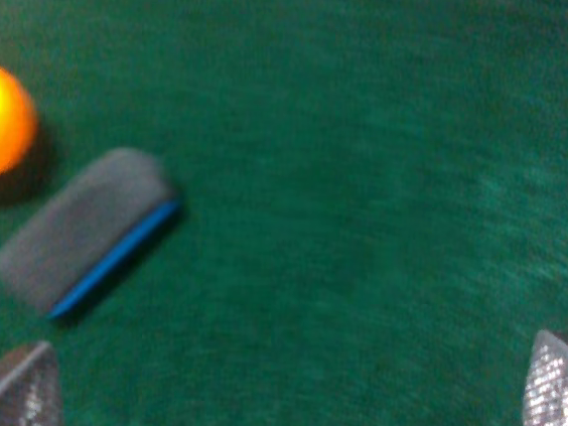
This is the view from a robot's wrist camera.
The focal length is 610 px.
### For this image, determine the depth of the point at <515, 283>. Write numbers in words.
Forty-one centimetres.

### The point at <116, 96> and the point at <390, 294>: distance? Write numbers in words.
Twenty-five centimetres.

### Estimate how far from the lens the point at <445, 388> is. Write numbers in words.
Thirty-nine centimetres.

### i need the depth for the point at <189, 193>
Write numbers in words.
Forty-three centimetres.

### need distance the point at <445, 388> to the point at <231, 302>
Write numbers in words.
Fifteen centimetres.

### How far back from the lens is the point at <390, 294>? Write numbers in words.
Forty-one centimetres.

